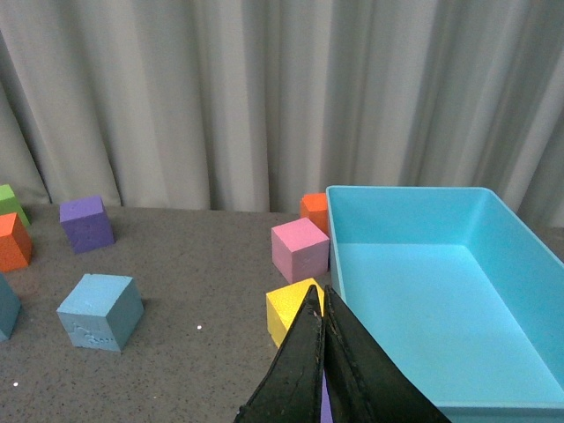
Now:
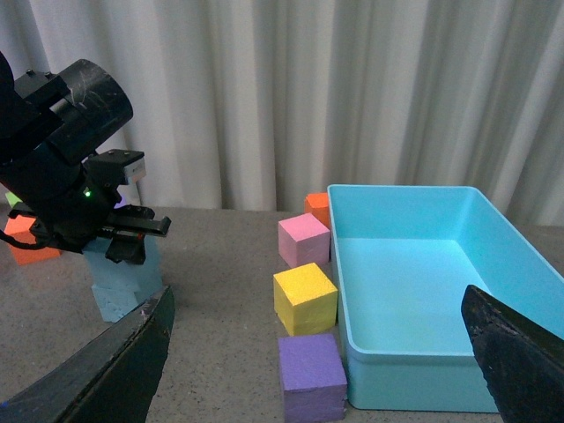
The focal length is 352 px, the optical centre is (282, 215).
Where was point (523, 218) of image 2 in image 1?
[533, 218]
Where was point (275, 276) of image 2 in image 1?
[268, 294]
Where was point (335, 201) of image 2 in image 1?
[334, 203]
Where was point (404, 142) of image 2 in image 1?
[409, 137]
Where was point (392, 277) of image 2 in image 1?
[398, 289]
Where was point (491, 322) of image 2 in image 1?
on the gripper
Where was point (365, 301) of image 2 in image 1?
[369, 319]
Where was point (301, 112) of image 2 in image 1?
[296, 104]
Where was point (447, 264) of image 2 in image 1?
[457, 273]
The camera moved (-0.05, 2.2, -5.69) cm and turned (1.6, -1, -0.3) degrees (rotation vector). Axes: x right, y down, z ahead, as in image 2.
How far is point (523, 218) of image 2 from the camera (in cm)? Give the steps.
Same point in image 1: (533, 218)
Lens distortion: small
Without the rotation = (533, 218) rotated by (-1.6, 1, 0.3) degrees = (543, 229)
Shift in x = 543 - 523 = 20 px
Pixels from centre = 543 - 282 = 261 px
Depth = (focal length * move right - pixels from centre * move ahead) / shift = (352 * (-0.05) - 261 * (-5.69)) / 20 = (-17.6 - (-1485.09)) / 20 = 1467.49 / 20 = 73.4 cm
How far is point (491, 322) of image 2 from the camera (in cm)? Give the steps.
Same point in image 1: it moves with the camera, so can't triangulate
Estimated depth ≈ 8.7 cm
